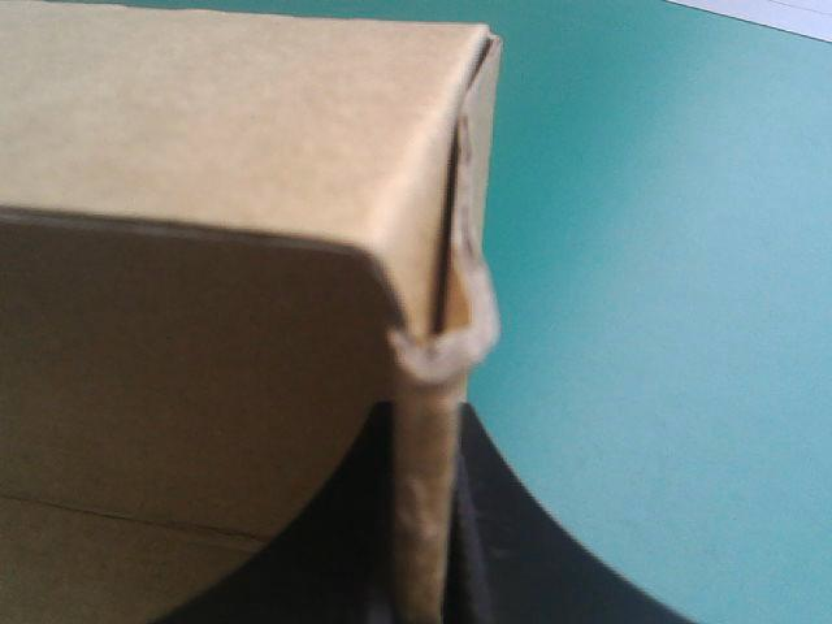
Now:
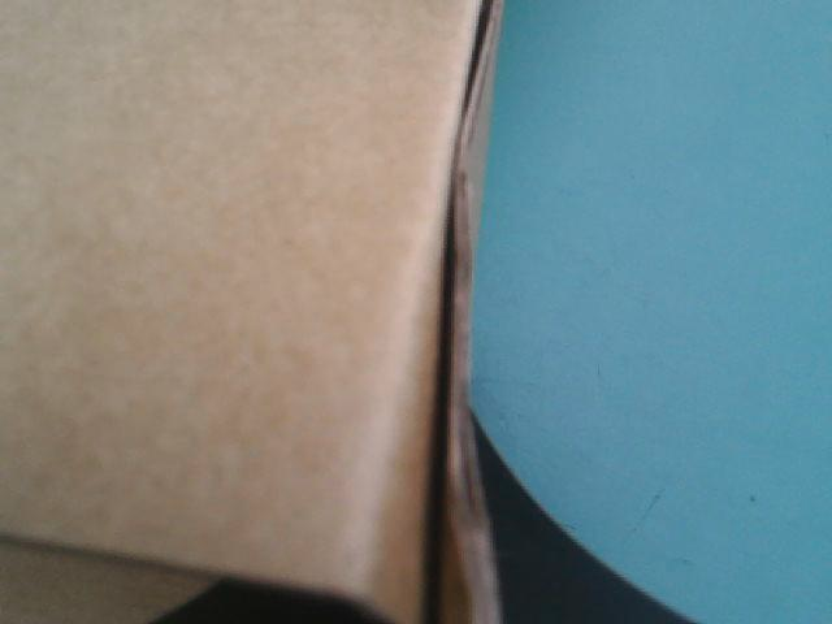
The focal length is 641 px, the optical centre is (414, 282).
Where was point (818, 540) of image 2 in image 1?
out of view
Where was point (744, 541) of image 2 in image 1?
out of view
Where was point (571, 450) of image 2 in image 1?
out of view
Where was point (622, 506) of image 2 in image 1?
out of view
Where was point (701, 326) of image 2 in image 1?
out of view
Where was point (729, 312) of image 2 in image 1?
out of view
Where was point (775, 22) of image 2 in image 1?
out of view
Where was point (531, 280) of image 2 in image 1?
[729, 497]
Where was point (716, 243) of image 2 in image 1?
out of view
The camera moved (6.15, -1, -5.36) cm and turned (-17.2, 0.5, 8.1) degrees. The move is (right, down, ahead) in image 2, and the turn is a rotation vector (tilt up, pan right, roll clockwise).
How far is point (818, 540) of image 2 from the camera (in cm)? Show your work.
Same point in image 1: out of view, so can't triangulate
Estimated depth ≈ 25.6 cm
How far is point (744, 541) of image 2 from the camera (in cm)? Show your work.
Same point in image 1: out of view, so can't triangulate
Estimated depth ≈ 25.9 cm
